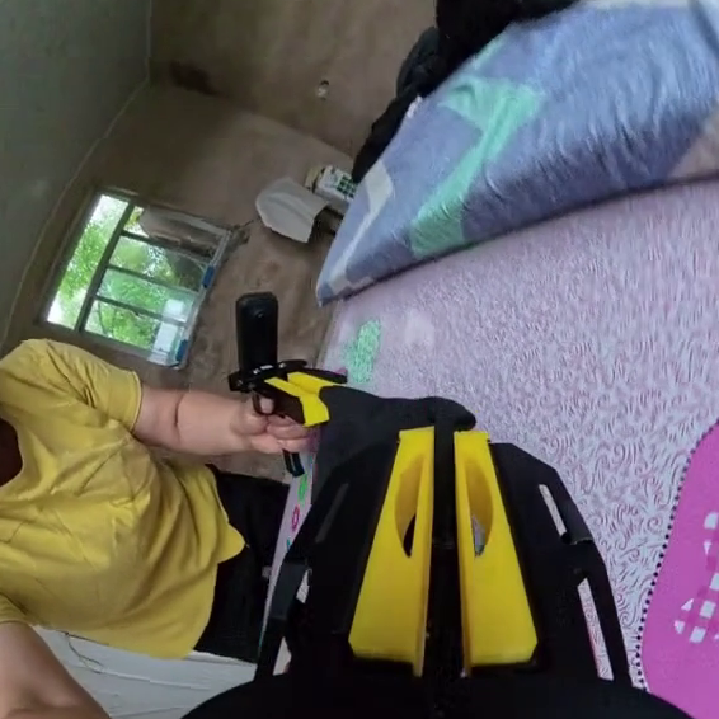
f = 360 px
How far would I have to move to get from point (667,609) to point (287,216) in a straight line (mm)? 2922 mm
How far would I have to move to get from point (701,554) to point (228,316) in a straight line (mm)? 3022 mm
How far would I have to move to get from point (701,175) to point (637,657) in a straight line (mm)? 268 mm
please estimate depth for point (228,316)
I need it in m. 2.832 m
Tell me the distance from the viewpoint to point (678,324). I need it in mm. 136 mm
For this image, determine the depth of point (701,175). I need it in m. 0.136 m
